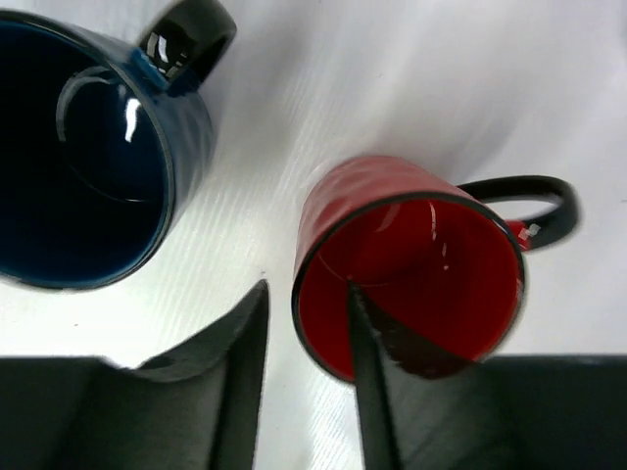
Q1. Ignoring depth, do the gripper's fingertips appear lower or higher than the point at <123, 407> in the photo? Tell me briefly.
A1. In the photo, the gripper's fingertips appear higher than the point at <123, 407>.

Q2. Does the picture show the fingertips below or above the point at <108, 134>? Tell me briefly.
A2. The fingertips appear below the point at <108, 134> in the picture.

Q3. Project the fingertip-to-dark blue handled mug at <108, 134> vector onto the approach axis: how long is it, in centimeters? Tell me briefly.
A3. That'd be 8.5 cm.

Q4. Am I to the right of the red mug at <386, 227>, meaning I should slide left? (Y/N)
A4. N

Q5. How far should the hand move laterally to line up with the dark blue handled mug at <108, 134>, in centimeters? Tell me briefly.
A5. Looks like 10.2 cm left.

